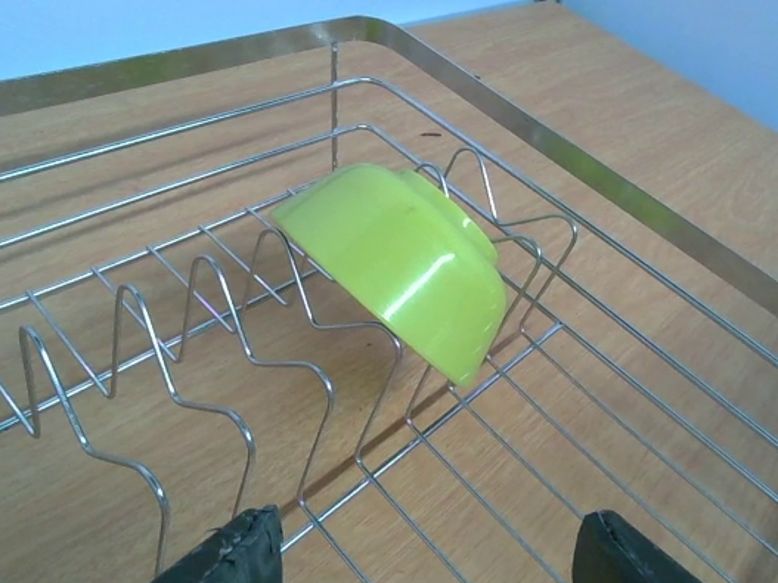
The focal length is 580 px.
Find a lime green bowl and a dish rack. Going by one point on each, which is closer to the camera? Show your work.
Lime green bowl: pixel (402, 247), depth ≈ 21.7 cm
Dish rack: pixel (431, 540), depth ≈ 26.0 cm
Comparison: 21.7 < 26.0
Closer to the camera: lime green bowl
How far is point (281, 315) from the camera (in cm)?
32.3
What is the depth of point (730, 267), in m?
0.260
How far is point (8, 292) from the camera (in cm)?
29.5
